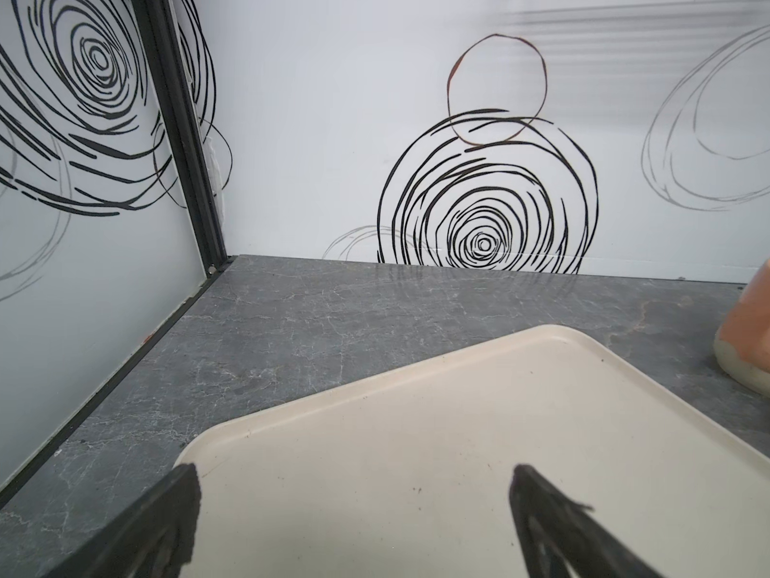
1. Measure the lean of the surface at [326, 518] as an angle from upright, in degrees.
89
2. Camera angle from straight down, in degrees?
59
